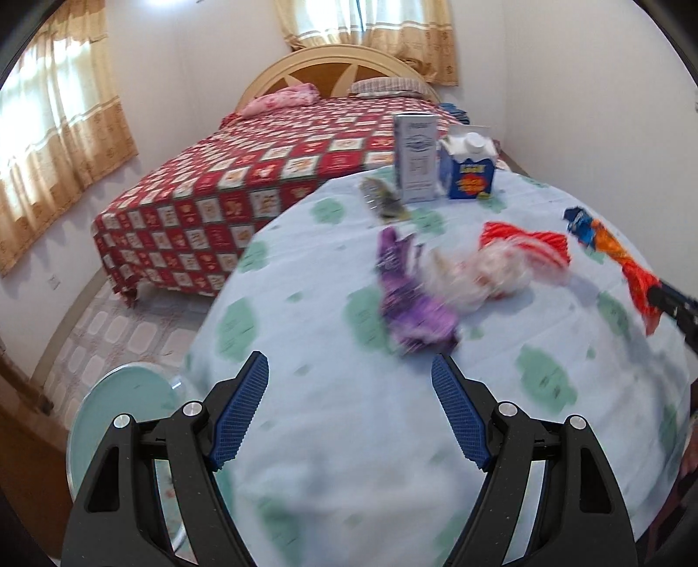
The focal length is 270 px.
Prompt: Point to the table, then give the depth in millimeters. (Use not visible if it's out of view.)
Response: (327, 436), 156 mm

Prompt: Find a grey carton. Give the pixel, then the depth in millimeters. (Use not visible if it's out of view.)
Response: (417, 157), 327 mm

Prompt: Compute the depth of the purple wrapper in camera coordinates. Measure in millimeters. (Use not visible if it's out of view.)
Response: 203 mm

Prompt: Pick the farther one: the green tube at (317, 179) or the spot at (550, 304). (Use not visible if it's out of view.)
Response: not visible

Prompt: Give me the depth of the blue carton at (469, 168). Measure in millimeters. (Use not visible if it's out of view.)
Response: 334 mm

